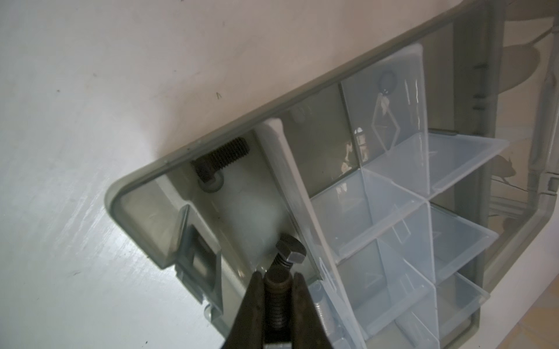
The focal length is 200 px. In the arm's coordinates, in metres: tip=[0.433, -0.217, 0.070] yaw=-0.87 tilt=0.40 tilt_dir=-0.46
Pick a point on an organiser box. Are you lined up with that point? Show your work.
Organiser box: at (142, 217)
Spot straight below the gripper: (277, 286)
Gap right in the image ≈ -0.053 m
Gap up in the image ≈ 0.037 m
Image right, in the arm's axes = (cos(yaw), sin(yaw)) = (cos(-0.87), sin(-0.87)) = (0.645, -0.764)
Image up, in the arm's axes = (-sin(yaw), cos(yaw)) = (0.764, 0.645)
Move = gap right × image right + gap up × image up = -0.053 × (0.645, -0.764) + 0.037 × (0.764, 0.645) = (-0.006, 0.064) m
New position = tip + move = (0.433, -0.217) + (-0.006, 0.064) = (0.427, -0.153) m
Length of the move = √((-0.006)² + 0.064²) = 0.064 m
Lined up (within 0.02 m)? 0.064 ≥ 0.02, so no
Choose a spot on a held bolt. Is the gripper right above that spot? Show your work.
Held bolt: at (290, 252)
Spot straight below the gripper: (277, 286)
Gap right in the image ≈ 0.021 m
Gap up in the image ≈ -0.008 m (as if seen from straight overhead; perspective puts the point's pixel above the landing spot)
Image right, in the arm's axes = (cos(yaw), sin(yaw)) = (cos(-0.87), sin(-0.87)) = (0.645, -0.764)
Image up, in the arm's axes = (-sin(yaw), cos(yaw)) = (0.764, 0.645)
Move = gap right × image right + gap up × image up = 0.021 × (0.645, -0.764) + (-0.008) × (0.764, 0.645) = (0.007, -0.021) m
New position = tip + move = (0.433, -0.217) + (0.007, -0.021) = (0.440, -0.238) m
Length of the move = √(0.007² + (-0.021)²) = 0.022 m
Lined up (within 0.02 m)? 0.022 ≥ 0.02, so no
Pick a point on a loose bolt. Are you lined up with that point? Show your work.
Loose bolt: at (220, 160)
Spot straight below the gripper: (277, 286)
Gap right in the image ≈ -0.017 m
Gap up in the image ≈ 0.051 m
Image right, in the arm's axes = (cos(yaw), sin(yaw)) = (cos(-0.87), sin(-0.87)) = (0.645, -0.764)
Image up, in the arm's axes = (-sin(yaw), cos(yaw)) = (0.764, 0.645)
Move = gap right × image right + gap up × image up = -0.017 × (0.645, -0.764) + 0.051 × (0.764, 0.645) = (0.028, 0.046) m
New position = tip + move = (0.433, -0.217) + (0.028, 0.046) = (0.461, -0.171) m
Length of the move = √(0.028² + 0.046²) = 0.054 m
Lined up (within 0.02 m)? 0.054 ≥ 0.02, so no
